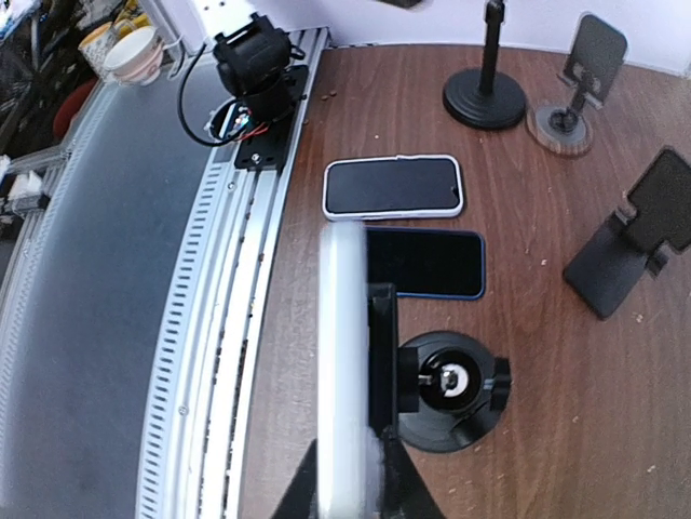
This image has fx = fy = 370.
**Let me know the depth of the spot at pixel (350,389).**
About 70 millimeters.

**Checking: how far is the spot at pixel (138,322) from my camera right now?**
About 391 millimeters.

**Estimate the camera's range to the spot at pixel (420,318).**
About 344 millimeters.

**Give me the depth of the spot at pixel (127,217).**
About 460 millimeters.

